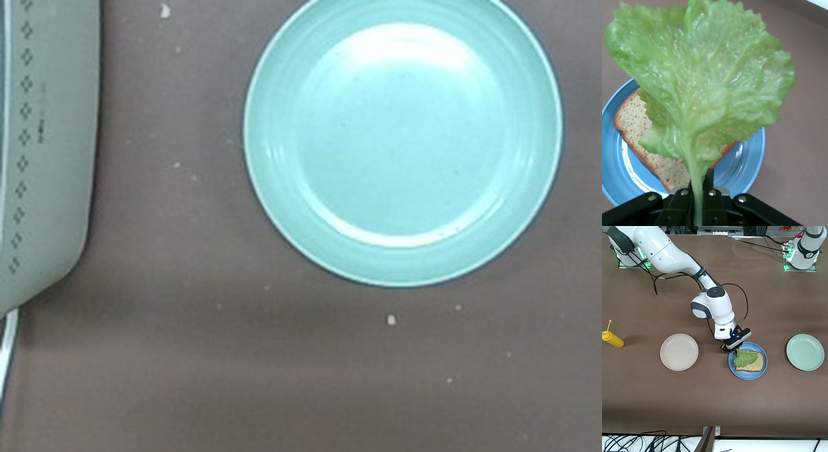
Question: The toaster seen at (30,62) and the pale mint-green plate seen at (405,129): distance? (Unit: cm) Digits only.
Answer: 24.3

Question: what depth is pixel (541,354) at
(Unit: cm) Digits only.
Answer: 58.4

Question: Tell me if the pale mint-green plate seen at (405,129) is beyond 97 centimeters from the camera.
Answer: No.

Question: Measure how far pixel (532,221) and pixel (541,354) are from each other. (Unit: cm) Digits only.
Answer: 9.2

Question: What's the extra depth of pixel (512,289) beyond the toaster seen at (30,62)? (Unit: cm) Digits only.
Answer: 15.1

Question: Give me the range from the camera to pixel (407,228). (Unit: cm) Digits only.
Answer: 56.8

Question: Find the distance between pixel (472,450) and the camera. (Unit: cm) Digits only.
Answer: 59.7

Question: What is the distance between the camera and pixel (391,234)? (Unit: cm) Digits only.
Answer: 56.8

